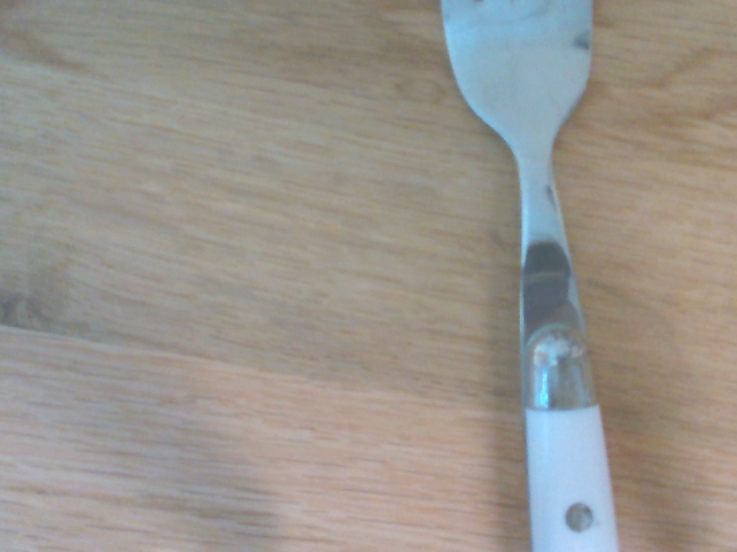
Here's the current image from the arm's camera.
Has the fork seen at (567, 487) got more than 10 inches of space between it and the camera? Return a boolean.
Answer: false
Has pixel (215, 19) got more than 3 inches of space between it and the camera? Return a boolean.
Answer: true
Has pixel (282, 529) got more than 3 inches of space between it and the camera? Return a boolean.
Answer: true
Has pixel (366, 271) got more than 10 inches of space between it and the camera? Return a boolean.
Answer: false
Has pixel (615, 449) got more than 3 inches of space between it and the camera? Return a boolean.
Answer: true
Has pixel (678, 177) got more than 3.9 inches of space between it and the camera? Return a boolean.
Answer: true
